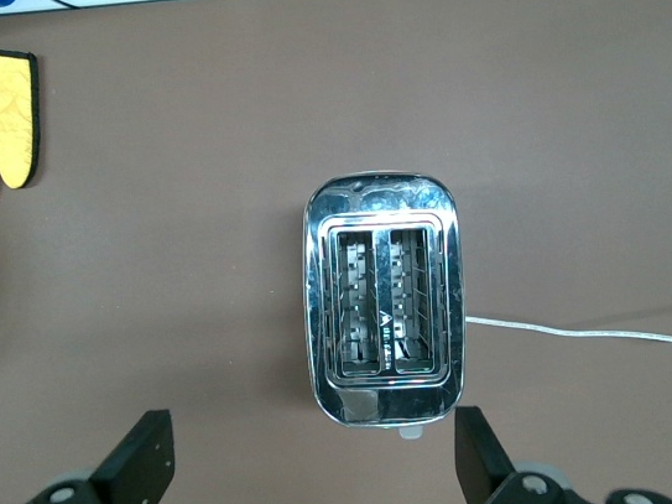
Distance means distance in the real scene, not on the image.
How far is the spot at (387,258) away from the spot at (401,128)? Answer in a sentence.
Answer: The 3D distance between the spot at (387,258) and the spot at (401,128) comes to 9.7 inches.
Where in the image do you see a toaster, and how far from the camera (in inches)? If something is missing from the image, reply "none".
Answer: (383,302), 18.2 inches
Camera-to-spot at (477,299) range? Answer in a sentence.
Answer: The spot at (477,299) sits 24.9 inches from the camera.
